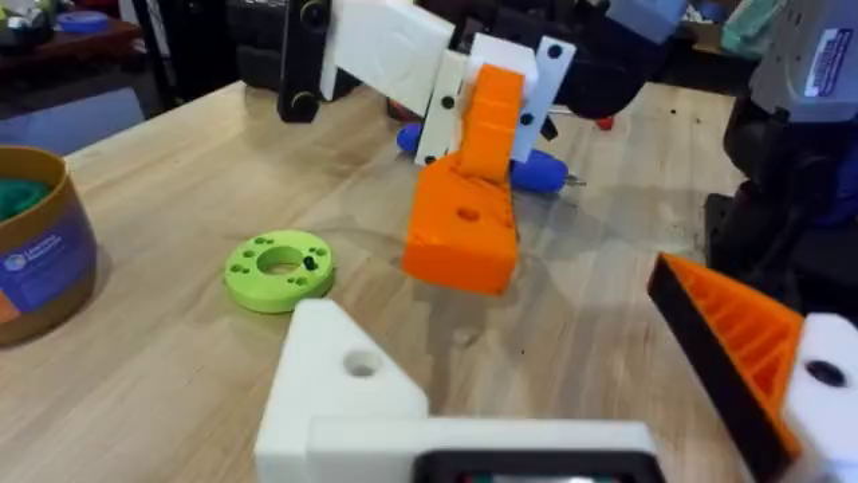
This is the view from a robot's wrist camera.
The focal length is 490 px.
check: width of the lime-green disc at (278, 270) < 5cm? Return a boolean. False
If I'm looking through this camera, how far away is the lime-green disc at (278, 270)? Roughly 42.4cm.
